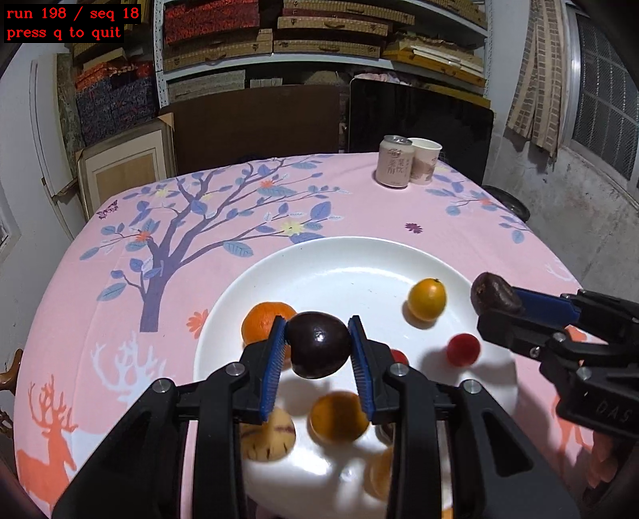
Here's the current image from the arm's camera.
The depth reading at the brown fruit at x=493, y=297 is 0.106 m.
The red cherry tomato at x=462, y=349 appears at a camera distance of 0.164 m.
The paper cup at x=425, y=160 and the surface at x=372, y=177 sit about 0.113 m from each other.
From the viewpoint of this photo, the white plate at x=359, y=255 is 0.253 m away.
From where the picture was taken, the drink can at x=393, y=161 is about 0.396 m away.
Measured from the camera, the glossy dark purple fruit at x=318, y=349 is 0.102 m away.
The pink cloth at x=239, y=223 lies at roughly 0.336 m from the camera.
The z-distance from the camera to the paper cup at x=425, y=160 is 0.408 m.
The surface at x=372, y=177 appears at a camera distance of 0.458 m.
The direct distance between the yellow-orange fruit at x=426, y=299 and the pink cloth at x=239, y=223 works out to 0.263 m.
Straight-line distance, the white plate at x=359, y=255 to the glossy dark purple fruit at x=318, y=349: 0.163 m.
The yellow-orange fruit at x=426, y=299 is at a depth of 0.196 m.
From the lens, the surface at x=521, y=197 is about 1.116 m away.
